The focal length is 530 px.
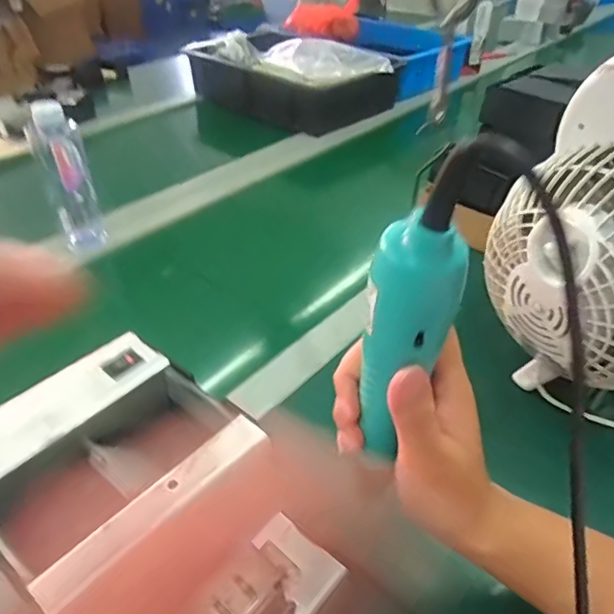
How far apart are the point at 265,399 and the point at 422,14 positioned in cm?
200.1

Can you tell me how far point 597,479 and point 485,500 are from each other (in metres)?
0.262

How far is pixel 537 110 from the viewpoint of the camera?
57.9cm

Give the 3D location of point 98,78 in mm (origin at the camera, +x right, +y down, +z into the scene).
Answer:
(-487, -533, 1244)

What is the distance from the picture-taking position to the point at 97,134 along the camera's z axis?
0.869 m

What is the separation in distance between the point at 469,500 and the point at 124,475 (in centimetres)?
17.7

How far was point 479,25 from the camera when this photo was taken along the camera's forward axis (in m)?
1.257

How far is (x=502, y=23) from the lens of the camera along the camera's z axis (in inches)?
63.20

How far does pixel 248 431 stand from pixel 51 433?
10.2cm

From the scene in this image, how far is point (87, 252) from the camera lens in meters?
0.704

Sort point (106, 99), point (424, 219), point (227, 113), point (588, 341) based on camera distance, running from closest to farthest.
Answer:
point (424, 219), point (588, 341), point (227, 113), point (106, 99)

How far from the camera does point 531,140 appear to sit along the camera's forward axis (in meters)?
0.602

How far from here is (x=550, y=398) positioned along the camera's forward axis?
0.488 meters

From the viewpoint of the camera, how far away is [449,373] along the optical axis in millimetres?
268

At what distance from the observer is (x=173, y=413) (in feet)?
1.086

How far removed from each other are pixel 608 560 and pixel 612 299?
0.574 ft

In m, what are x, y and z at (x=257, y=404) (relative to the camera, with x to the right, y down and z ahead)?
(-0.047, 0.094, 0.512)

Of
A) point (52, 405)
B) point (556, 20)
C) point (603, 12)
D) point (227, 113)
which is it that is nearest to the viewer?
point (52, 405)

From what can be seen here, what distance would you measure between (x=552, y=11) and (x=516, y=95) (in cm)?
129.0

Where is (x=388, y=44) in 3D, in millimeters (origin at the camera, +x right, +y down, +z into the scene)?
(205, -656, 1333)

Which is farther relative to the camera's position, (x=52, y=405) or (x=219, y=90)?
(x=219, y=90)

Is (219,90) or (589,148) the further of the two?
(219,90)

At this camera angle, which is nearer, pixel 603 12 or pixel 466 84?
pixel 466 84
